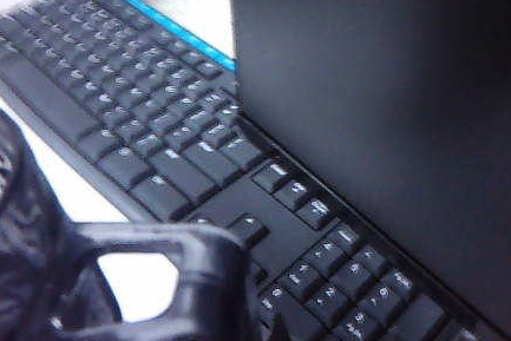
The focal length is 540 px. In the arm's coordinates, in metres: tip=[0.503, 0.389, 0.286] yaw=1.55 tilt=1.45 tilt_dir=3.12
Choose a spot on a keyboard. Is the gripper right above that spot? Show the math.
Keyboard: pixel (119, 87)
Going straight down, the gripper lands: below the picture
Error right in the picture ≈ -0.131 m
Error up in the picture ≈ 0.274 m
Picture right, in the arm's axes = (cos(yaw), sin(yaw)) = (cos(1.55), sin(1.55)) = (0.021, 1.000)
Picture up, in the arm's axes = (-sin(yaw), cos(yaw)) = (-1.000, 0.021)
Move = error right × picture right + error up × picture up = -0.131 × (0.021, 1.000) + 0.274 × (-1.000, 0.021) = (-0.277, -0.125) m
Target = tip + move = (0.503, 0.389) + (-0.277, -0.125) = (0.226, 0.264) m
Length of the move = √((-0.277)² + (-0.125)²) = 0.304 m
Lined up (within 0.02 m)? 0.304 ≥ 0.02, so no
